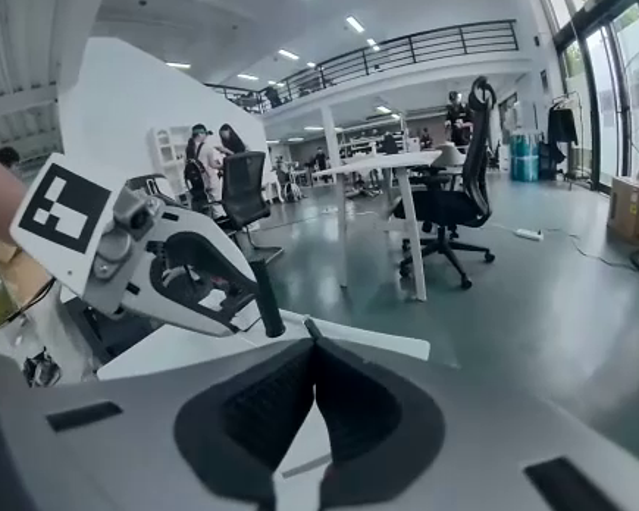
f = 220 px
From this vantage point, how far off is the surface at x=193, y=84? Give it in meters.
About 3.01 m.
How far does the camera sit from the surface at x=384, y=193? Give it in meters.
About 3.78 m.
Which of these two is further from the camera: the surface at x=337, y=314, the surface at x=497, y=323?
The surface at x=337, y=314.
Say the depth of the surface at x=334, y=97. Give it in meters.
About 4.74 m.
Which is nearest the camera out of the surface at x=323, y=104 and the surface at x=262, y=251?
The surface at x=262, y=251.
